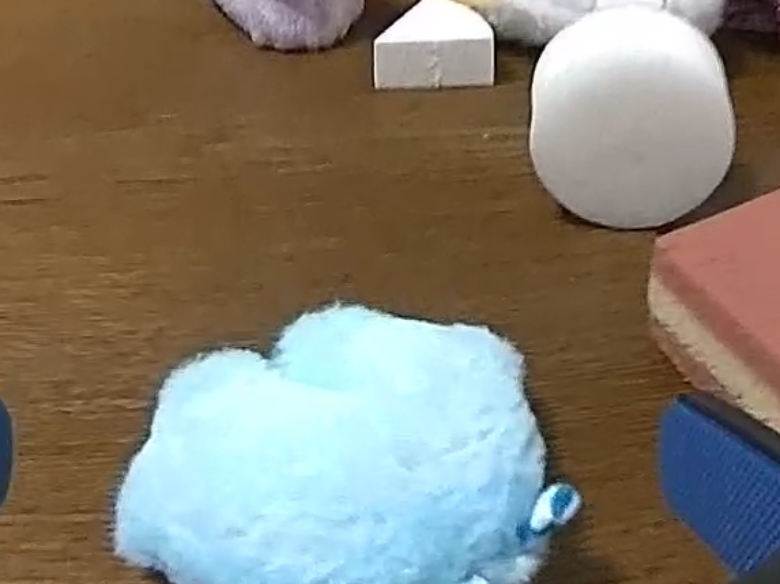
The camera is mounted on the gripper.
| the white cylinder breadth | 2.3 in |
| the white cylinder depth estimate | 10.9 in |
